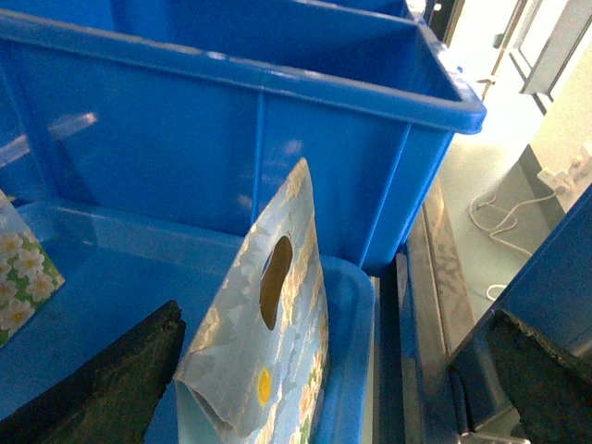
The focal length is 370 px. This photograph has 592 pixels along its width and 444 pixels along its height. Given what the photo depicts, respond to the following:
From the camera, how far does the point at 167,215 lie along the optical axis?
33.1 centimetres

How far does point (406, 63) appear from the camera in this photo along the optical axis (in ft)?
1.627

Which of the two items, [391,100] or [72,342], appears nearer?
[391,100]

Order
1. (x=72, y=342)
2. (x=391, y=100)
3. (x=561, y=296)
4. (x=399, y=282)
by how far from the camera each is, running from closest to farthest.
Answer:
(x=561, y=296)
(x=391, y=100)
(x=72, y=342)
(x=399, y=282)

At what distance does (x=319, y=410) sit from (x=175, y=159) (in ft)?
0.684

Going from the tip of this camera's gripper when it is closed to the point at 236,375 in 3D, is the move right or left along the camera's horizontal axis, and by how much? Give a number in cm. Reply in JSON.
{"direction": "left", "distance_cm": 2.7}

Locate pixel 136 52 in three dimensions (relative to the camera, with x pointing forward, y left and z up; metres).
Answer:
(0.237, 0.107, 0.115)

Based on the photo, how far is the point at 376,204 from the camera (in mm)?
283

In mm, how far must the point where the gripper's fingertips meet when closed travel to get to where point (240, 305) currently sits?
28

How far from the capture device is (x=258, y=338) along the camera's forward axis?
0.120 m

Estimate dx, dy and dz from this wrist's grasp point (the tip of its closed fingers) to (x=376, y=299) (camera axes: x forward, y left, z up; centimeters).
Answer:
(21.6, -5.4, -3.6)

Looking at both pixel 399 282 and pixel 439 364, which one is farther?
pixel 399 282

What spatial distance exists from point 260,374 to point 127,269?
25.3 cm

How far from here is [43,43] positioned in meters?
0.242

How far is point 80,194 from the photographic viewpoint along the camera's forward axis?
1.102 ft

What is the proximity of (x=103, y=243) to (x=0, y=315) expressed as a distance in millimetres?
104

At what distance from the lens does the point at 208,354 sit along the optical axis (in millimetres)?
92

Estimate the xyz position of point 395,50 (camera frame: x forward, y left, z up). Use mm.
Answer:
(514, -128, 251)

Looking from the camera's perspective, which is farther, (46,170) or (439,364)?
(46,170)

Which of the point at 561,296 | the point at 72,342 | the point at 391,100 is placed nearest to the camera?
the point at 561,296

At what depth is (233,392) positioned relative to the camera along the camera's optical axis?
0.098 metres

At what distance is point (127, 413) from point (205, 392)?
0.018 meters

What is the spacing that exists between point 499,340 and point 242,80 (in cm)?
20.7

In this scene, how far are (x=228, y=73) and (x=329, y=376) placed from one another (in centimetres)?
21.4

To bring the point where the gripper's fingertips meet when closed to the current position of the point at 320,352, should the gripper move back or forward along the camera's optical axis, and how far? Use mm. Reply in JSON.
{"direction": "forward", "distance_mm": 124}

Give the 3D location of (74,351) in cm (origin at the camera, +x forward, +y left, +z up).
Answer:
(26.8, 16.6, -8.9)

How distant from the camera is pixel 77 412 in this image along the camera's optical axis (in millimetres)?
63
